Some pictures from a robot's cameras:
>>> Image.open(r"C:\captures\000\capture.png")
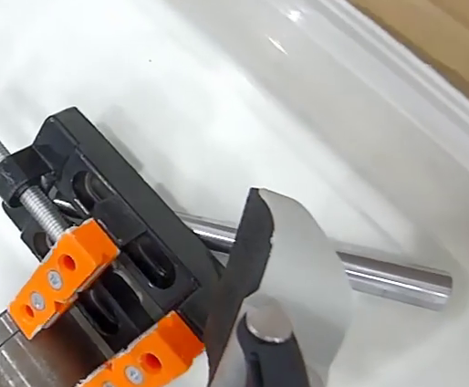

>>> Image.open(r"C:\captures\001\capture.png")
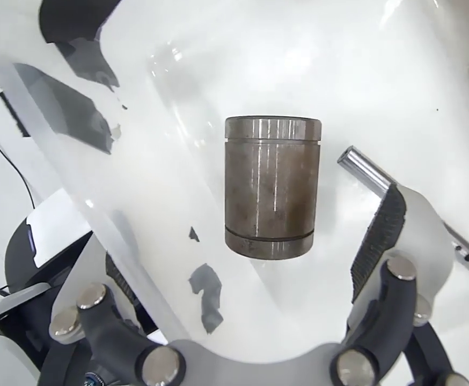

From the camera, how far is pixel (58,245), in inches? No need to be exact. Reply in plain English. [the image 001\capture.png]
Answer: The range from the camera to pixel (58,245) is 28in.
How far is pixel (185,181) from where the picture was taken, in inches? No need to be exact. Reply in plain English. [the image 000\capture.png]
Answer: Relative to the camera, pixel (185,181) sits at a depth of 8in.
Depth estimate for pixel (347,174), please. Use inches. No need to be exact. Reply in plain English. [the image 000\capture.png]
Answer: Pixel (347,174) sits 7in from the camera.
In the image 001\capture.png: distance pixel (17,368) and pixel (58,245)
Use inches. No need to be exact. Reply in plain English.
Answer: Pixel (58,245) lies at a distance from pixel (17,368) of about 17in.
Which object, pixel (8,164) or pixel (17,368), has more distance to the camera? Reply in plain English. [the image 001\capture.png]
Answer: Of pixel (8,164) and pixel (17,368), the more remote from the camera is pixel (8,164).
